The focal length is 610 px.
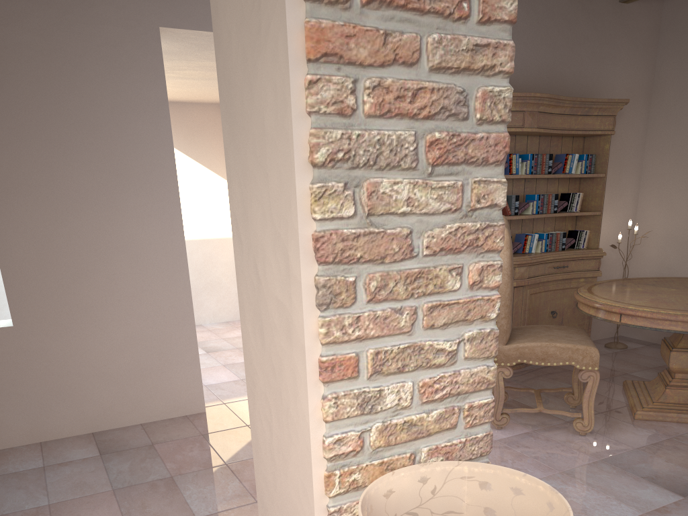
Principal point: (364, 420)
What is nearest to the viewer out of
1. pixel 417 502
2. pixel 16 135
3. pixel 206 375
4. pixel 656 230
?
pixel 417 502

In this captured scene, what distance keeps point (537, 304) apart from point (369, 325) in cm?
407

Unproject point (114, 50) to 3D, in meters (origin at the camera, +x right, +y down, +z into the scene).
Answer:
(-1.34, -1.98, 3.26)

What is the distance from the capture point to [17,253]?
333 cm

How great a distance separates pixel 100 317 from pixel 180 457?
1.00 meters

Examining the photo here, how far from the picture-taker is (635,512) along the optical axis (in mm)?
2735

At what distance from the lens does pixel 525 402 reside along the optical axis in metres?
4.16

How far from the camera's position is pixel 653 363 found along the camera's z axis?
4998 millimetres

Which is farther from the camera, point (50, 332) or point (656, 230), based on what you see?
point (656, 230)

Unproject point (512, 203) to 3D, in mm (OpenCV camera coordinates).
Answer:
(1115, -1629, 4576)

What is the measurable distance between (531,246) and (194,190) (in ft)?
12.0

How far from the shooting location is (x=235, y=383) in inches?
186

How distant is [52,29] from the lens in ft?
10.2

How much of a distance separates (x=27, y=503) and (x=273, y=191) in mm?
2477

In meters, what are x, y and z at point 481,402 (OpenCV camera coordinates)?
(0.26, -0.04, 1.36)

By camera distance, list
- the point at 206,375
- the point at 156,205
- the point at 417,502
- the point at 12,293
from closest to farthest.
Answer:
the point at 417,502, the point at 12,293, the point at 156,205, the point at 206,375

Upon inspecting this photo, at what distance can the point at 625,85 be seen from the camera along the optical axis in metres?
5.02

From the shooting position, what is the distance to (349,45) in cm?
98

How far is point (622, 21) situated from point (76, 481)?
17.1 feet

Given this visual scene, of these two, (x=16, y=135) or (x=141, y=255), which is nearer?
(x=16, y=135)

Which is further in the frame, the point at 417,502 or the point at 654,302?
the point at 654,302

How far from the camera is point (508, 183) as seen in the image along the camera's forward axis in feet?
15.4

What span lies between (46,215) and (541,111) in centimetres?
332
